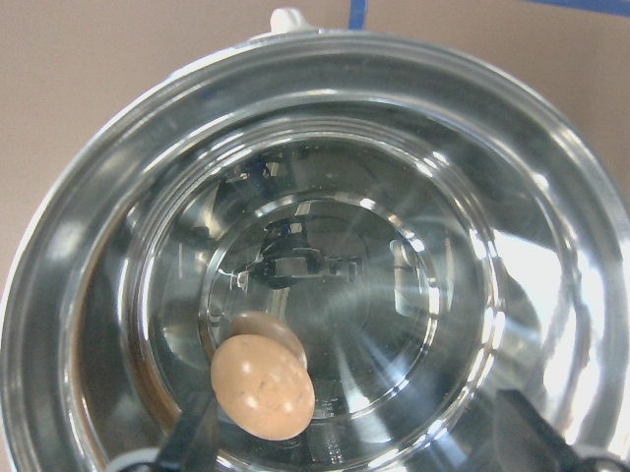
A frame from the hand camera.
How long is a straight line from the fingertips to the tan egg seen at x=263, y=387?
89 mm in a straight line.

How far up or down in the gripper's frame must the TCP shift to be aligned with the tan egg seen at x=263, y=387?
Shift 29 mm down.

